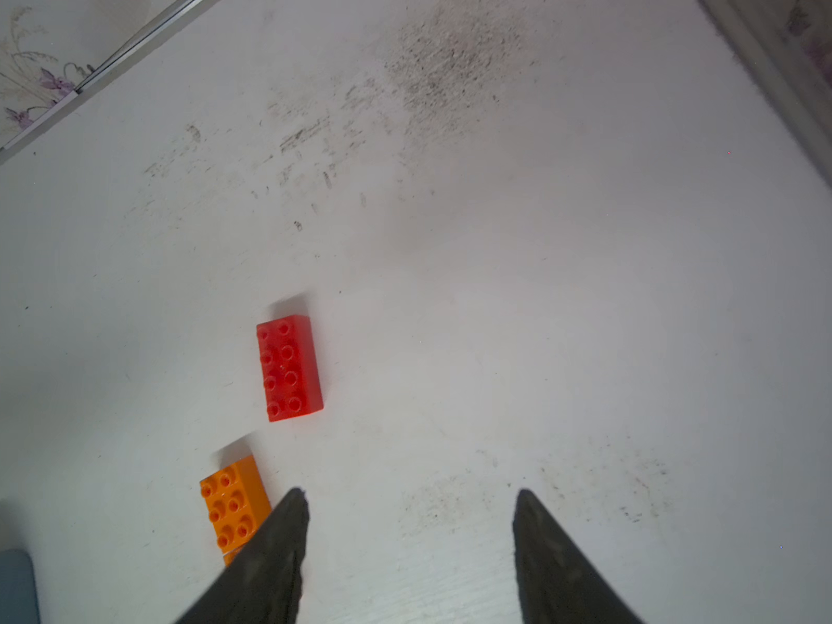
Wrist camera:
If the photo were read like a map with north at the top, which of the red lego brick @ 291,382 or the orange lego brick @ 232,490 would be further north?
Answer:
the red lego brick
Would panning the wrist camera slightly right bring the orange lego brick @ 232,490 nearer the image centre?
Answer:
no
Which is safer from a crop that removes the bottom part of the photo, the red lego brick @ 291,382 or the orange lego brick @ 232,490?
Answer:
the red lego brick
